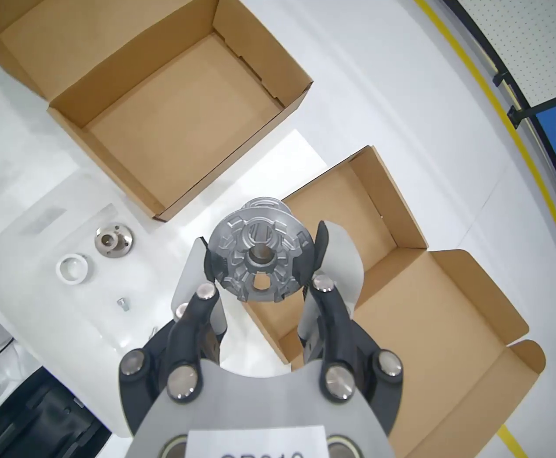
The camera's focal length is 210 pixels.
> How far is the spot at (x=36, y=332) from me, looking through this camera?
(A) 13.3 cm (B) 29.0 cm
B
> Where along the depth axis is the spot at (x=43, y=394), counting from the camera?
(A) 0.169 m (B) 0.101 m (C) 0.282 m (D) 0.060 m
C
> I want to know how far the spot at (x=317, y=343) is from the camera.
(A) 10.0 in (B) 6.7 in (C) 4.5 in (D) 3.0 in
D
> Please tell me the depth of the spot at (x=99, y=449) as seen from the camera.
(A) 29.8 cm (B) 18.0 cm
A
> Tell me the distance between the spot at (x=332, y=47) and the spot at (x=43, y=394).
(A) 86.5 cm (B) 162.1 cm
B
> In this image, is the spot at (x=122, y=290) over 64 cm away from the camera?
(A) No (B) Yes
A
